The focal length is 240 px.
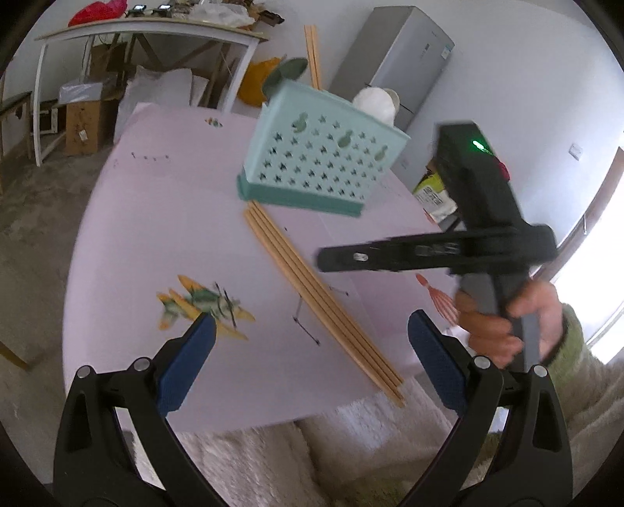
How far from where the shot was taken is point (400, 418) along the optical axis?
0.164 meters

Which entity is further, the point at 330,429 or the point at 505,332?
the point at 330,429

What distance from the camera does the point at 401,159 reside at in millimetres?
2043

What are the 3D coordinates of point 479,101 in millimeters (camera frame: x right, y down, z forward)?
(1307, -1170, 1285)

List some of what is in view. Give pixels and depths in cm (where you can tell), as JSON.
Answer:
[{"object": "teal perforated basket", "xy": [320, 167], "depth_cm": 27.5}, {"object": "pink table", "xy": [155, 233], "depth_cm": 17.4}, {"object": "grey fridge", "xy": [394, 58], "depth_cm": 133.9}, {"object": "spoon", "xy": [284, 74], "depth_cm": 18.1}, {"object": "white ladle", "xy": [376, 103], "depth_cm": 24.6}, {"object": "shaggy cream rug", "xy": [272, 460]}]

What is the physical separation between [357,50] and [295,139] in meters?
2.143

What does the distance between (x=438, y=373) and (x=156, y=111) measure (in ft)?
1.845

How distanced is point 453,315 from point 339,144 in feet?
0.878

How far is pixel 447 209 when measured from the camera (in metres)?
1.232

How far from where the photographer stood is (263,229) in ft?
0.766

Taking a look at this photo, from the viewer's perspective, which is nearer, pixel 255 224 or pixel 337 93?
pixel 255 224

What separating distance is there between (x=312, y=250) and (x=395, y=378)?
15.0 cm

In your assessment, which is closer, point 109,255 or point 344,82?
point 109,255

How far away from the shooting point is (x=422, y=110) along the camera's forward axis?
5.780 feet

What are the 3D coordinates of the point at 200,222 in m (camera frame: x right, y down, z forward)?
(-0.106, -0.025, 0.207)

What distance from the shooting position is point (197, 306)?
5.96 inches

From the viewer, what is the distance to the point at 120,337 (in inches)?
4.22

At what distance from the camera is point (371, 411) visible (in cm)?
16.4
